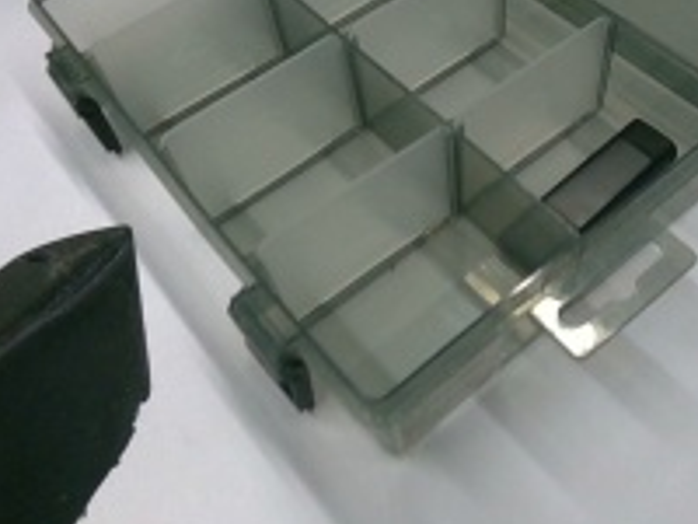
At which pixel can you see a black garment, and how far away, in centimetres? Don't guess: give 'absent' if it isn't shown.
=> absent
Find the black slab and give the pixel. Don't guess: give 'absent' if it isn't shown.
=> (609, 172)
